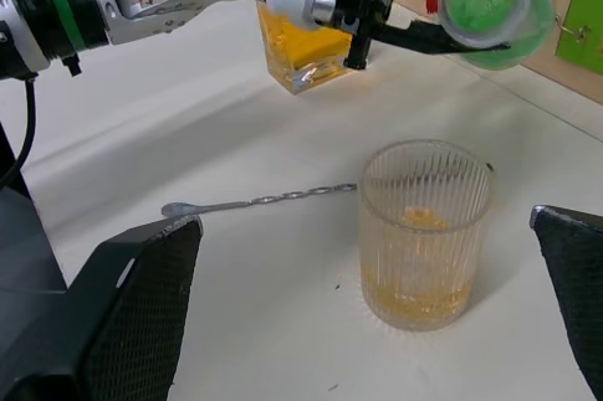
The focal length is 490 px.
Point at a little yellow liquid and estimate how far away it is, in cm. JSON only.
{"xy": [305, 58], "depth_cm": 44.0}
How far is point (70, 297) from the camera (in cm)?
6.5
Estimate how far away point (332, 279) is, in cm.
31.3
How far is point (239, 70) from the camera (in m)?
0.490
